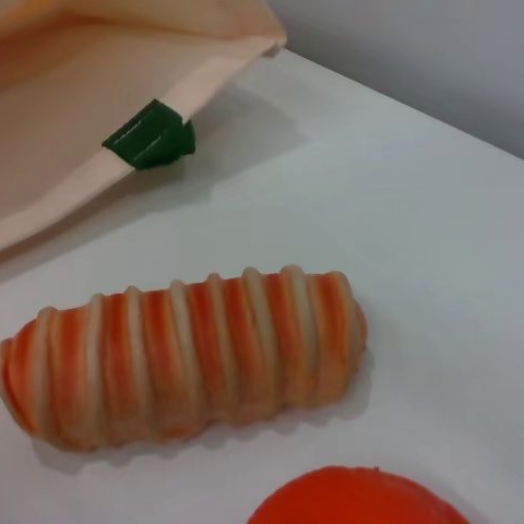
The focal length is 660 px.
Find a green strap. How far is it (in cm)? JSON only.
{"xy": [155, 139], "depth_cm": 34.8}
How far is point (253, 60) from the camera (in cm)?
37.0
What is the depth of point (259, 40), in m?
0.385
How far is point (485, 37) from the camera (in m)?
0.375
